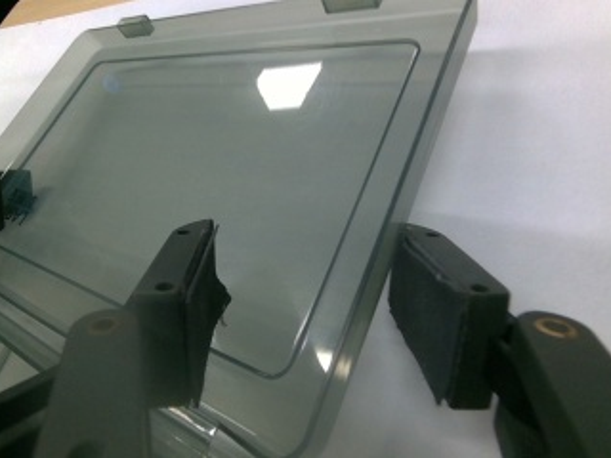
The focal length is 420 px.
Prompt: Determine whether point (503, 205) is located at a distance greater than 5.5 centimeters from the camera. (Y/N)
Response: Y

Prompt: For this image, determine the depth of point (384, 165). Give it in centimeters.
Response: Looks like 12.1 centimeters.

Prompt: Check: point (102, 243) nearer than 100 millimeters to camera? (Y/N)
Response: N

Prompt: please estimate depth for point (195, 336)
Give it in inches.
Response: The depth is 3.0 inches.

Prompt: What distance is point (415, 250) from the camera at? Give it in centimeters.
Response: Roughly 8.6 centimeters.

